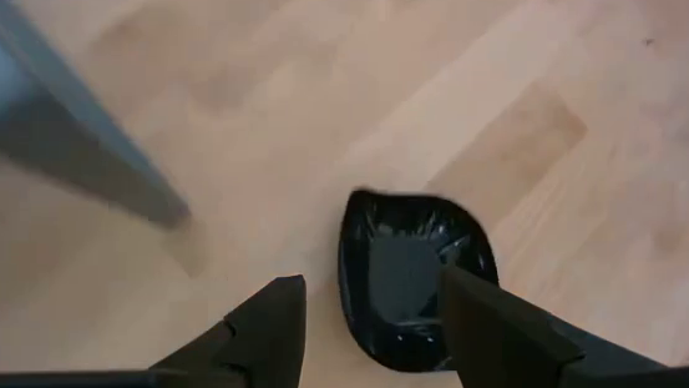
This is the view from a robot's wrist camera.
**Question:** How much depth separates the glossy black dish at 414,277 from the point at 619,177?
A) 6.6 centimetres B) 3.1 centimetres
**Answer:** A

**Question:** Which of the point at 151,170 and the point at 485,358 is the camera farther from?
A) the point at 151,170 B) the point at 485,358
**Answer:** A

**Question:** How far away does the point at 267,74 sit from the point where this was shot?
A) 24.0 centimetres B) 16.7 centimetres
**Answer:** A

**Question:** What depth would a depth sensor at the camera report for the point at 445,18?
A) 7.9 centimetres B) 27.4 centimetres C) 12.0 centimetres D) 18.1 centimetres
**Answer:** B

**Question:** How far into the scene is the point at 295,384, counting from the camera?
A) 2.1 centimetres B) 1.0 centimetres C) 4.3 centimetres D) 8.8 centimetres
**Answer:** D

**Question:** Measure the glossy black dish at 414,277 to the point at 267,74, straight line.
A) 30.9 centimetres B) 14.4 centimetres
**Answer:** B

